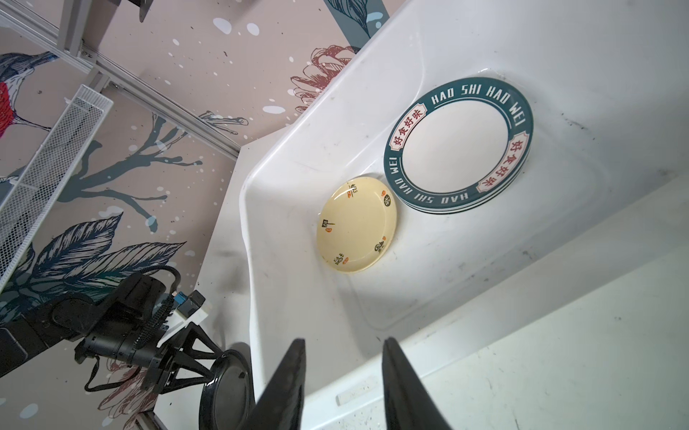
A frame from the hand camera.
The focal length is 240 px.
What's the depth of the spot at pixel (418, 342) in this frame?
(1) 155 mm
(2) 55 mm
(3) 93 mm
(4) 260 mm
(1)
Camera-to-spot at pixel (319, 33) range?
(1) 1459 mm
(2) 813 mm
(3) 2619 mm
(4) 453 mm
(4)
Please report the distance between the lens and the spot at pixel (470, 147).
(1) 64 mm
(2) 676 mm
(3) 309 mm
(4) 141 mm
(3)
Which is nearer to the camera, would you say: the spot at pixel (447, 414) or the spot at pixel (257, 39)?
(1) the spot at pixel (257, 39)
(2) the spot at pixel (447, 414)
(2)
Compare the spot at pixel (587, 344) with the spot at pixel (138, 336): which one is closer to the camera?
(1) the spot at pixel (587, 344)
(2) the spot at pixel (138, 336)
(1)
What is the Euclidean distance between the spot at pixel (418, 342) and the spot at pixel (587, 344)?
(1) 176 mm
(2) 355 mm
(1)
